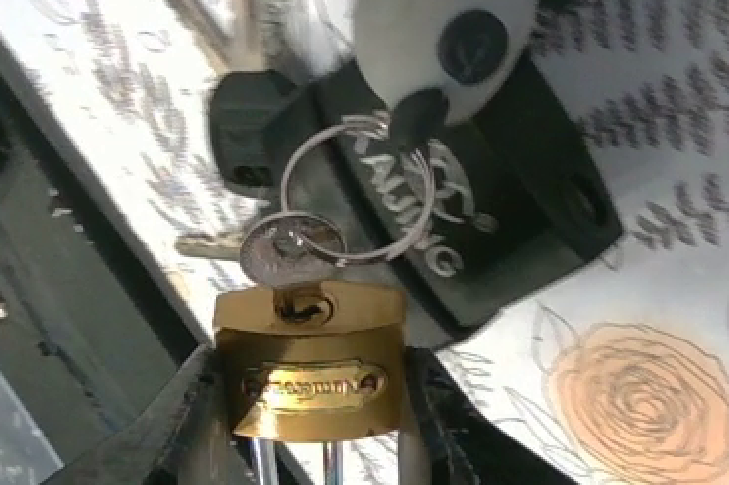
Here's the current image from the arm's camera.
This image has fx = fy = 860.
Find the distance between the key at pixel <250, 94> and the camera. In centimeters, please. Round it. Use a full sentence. From the lens, the key at pixel <250, 94> is about 19 centimeters away.
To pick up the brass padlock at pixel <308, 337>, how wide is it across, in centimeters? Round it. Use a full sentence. The breadth of the brass padlock at pixel <308, 337> is about 3 centimeters.
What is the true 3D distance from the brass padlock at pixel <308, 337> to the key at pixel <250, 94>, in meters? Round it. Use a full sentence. As the crow flies, the brass padlock at pixel <308, 337> to the key at pixel <250, 94> is 0.07 meters.
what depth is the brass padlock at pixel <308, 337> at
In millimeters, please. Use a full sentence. The camera is separated from the brass padlock at pixel <308, 337> by 129 millimeters.
